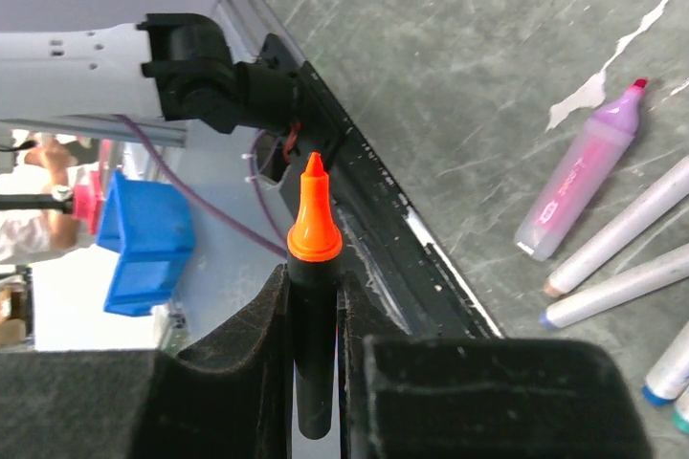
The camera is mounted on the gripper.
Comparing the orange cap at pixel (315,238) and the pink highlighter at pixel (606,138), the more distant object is the pink highlighter.
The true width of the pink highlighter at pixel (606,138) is 2 cm.
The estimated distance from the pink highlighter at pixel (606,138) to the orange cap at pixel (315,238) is 17 cm.
